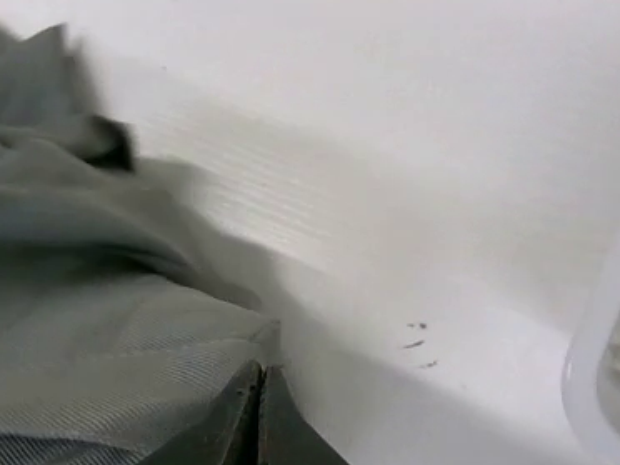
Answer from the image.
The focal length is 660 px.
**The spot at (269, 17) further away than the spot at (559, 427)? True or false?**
true

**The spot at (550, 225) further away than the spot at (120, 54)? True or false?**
false

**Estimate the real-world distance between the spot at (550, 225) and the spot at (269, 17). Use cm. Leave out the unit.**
21.5

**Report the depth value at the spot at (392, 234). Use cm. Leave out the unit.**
38.5

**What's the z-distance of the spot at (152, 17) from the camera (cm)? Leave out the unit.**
43.7

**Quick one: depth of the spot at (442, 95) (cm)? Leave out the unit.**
39.9

